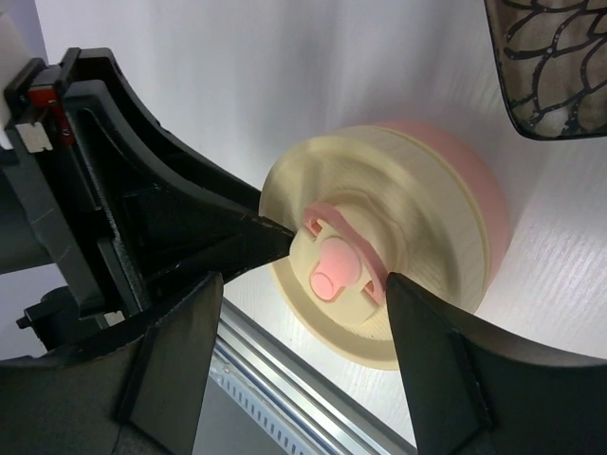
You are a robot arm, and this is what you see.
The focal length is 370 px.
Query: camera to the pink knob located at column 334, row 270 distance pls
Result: The range from the camera to the pink knob located at column 334, row 270 is 0.175 meters.
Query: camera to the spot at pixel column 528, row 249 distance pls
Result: The range from the camera to the spot at pixel column 528, row 249 is 0.180 meters.
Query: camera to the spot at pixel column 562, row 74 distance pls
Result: The range from the camera to the spot at pixel column 562, row 74 is 0.135 meters.
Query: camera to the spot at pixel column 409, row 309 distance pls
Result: The range from the camera to the spot at pixel column 409, row 309 is 0.116 meters.
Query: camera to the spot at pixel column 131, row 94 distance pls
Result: The range from the camera to the spot at pixel column 131, row 94 is 0.167 meters.
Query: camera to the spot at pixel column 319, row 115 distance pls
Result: The range from the camera to the spot at pixel column 319, row 115 is 0.235 meters.
